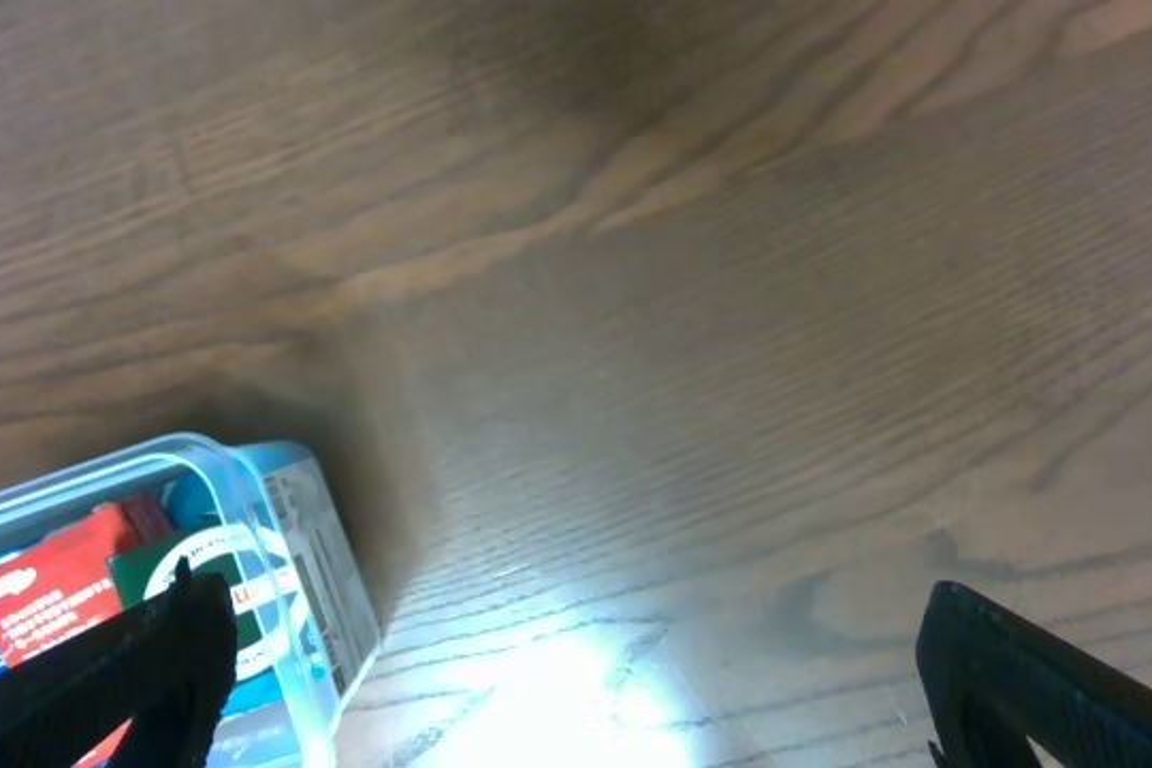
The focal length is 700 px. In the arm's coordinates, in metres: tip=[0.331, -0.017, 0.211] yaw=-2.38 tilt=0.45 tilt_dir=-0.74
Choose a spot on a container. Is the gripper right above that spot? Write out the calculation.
Container: at (257, 487)
Where the gripper would land: (594, 465)
Offset right in the image: about -0.121 m
Offset up in the image: about -0.002 m
Image right, in the arm's axes = (cos(yaw), sin(yaw)) = (cos(-2.38), sin(-2.38)) = (-0.724, -0.690)
Image up, in the arm's axes = (-sin(yaw), cos(yaw)) = (0.690, -0.724)
Move = offset right * image right + offset up * image up = -0.121 * (-0.724, -0.690) + (-0.002) * (0.690, -0.724) = (0.086, 0.085) m
Goal = tip + move = (0.331, -0.017) + (0.086, 0.085) = (0.417, 0.068) m
Length of the move = sqrt(0.086^2 + 0.085^2) = 0.121 m
Lined up (within 0.02 m)? 0.121 >= 0.02, so no
